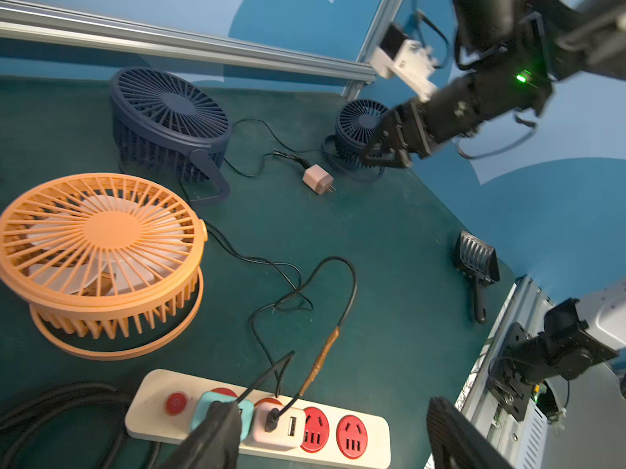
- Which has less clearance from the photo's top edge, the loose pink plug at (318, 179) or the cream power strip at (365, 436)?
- The loose pink plug.
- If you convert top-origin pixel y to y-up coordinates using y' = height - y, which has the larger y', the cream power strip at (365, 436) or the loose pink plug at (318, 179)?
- The loose pink plug.
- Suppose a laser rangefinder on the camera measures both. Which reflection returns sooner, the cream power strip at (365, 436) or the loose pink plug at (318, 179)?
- The cream power strip.
